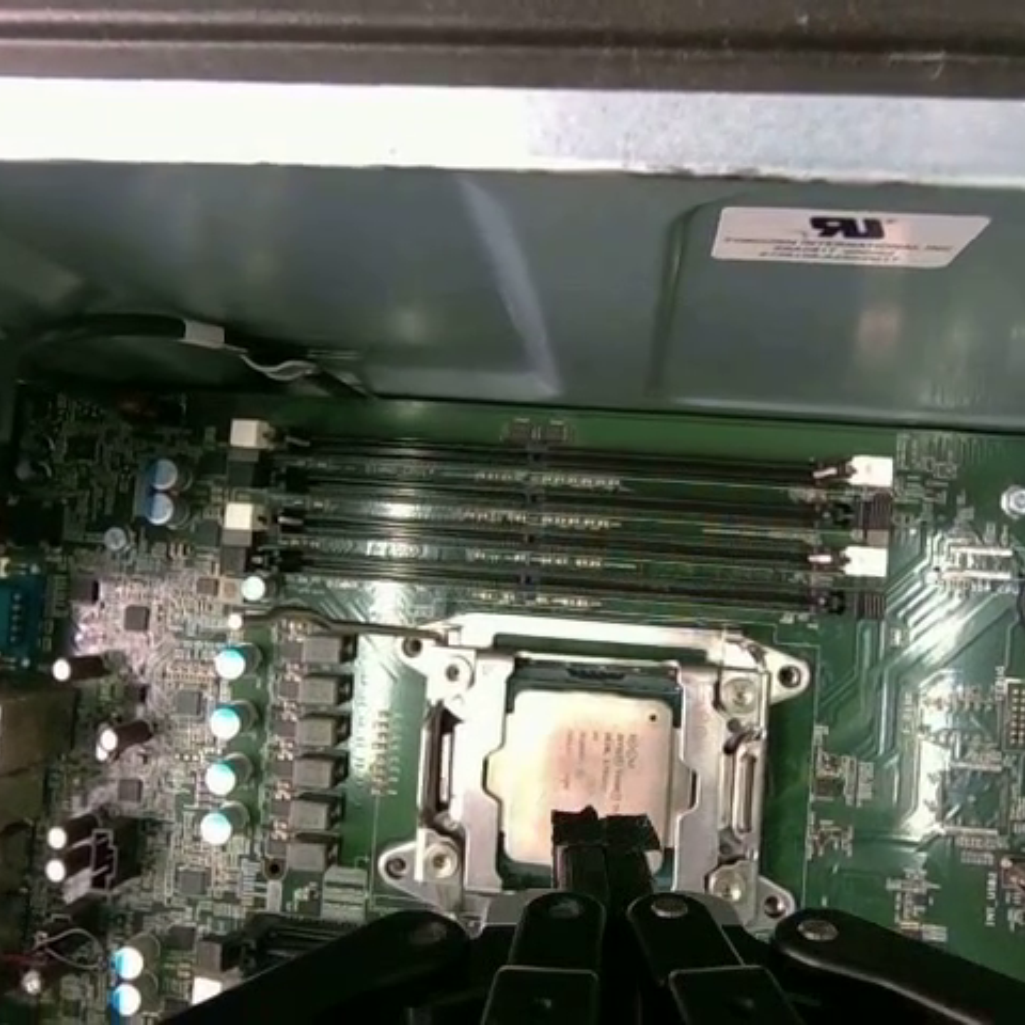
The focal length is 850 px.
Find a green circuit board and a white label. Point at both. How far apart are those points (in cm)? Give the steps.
Green circuit board: pixel (951, 746), depth ≈ 20.3 cm
White label: pixel (752, 233), depth ≈ 10.4 cm
Difference in the image plane ≈ 11.5 cm
Depth difference = 20.3 − 10.4 = 9.9 cm
Straight-line distance = √(difference in the image plane² + depth difference²) = √(11.5² + 9.9²) = 15.2 cm
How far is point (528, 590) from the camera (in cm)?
21.3
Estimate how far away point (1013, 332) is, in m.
0.13
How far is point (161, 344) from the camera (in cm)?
18.2
